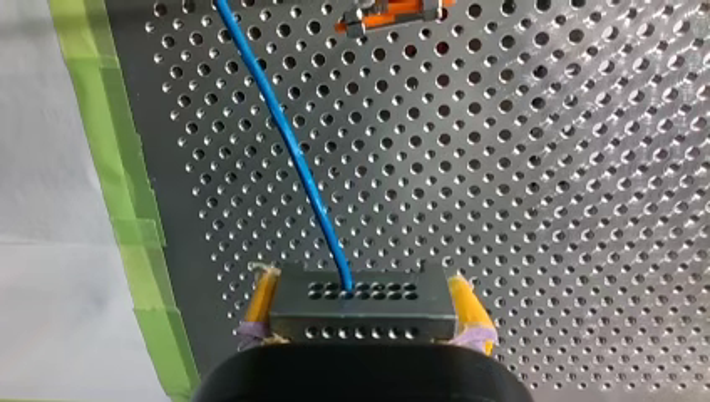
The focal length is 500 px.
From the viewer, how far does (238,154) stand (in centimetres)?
37.2

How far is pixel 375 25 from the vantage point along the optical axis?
0.550 feet

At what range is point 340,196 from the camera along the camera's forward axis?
0.383 metres

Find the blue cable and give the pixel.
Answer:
(293,143)

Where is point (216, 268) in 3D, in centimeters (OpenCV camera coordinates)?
(-11.8, 4.5, 42.4)

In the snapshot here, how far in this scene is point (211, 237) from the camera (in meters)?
0.414

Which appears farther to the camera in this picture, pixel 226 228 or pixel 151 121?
pixel 226 228

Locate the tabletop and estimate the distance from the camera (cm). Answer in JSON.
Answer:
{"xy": [543, 208], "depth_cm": 36.3}

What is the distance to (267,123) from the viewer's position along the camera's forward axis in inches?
14.13

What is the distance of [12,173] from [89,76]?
0.416 ft

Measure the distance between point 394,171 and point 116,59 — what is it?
0.208 m

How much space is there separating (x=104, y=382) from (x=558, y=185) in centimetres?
46.8

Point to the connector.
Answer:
[360, 310]

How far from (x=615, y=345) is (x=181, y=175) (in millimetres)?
371

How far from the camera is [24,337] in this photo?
50.1 cm

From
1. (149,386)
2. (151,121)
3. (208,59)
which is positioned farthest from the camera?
(149,386)

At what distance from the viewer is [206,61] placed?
1.122ft

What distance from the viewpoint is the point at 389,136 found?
352 millimetres

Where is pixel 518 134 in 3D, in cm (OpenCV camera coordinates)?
(10.8, -5.4, 34.0)

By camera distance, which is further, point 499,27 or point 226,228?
point 226,228
